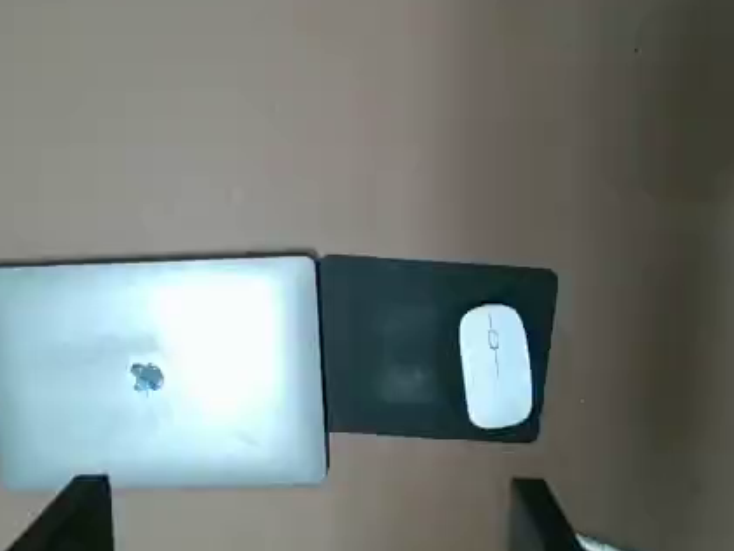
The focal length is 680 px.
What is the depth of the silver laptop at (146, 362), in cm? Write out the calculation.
Real size ≈ 20.7 cm
Edges: (142, 263), (151, 484)
Size in the image = √((151 - 142)² + (484 - 263)²) = 221 px
Depth = focal length × real size / size in the image = 680 × 20.7 / 221 = 63.7 cm
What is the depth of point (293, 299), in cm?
58.3
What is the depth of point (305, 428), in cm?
60.8
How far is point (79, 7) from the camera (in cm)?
54.7
